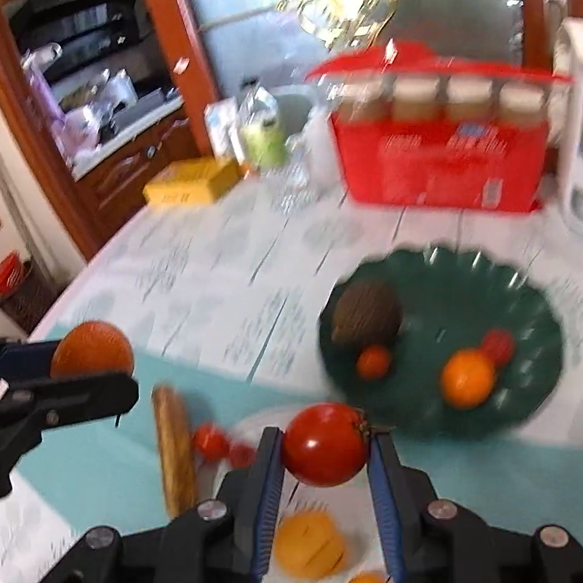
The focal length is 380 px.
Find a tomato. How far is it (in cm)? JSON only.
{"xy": [325, 444], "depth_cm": 10.8}
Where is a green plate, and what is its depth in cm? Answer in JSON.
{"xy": [540, 316], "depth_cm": 33.3}
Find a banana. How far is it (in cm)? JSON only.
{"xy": [173, 450], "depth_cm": 29.0}
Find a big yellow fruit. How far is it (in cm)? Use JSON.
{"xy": [310, 546], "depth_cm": 21.9}
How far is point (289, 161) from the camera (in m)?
0.61
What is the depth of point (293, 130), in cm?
61.8
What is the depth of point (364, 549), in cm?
25.5
